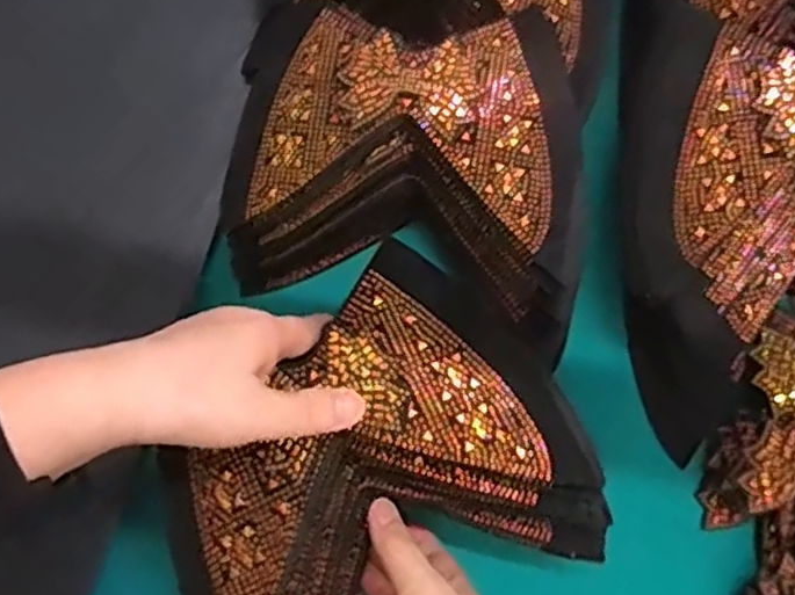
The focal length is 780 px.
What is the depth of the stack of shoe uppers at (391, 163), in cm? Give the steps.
Edges: (542, 18), (542, 356)
Actual span ~ 21.1 cm
Apparent span = 356 - 18 = 338 px
Depth = focal length * actual span / apparent span = 780 * 21.1 / 338 = 48.7 cm
